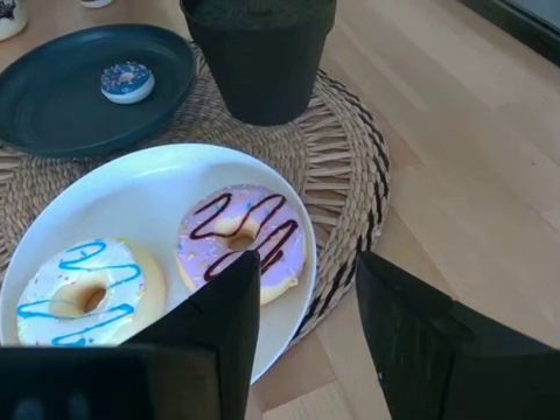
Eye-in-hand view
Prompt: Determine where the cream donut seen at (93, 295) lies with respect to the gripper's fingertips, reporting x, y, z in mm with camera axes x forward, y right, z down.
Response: (118, -121, 34)

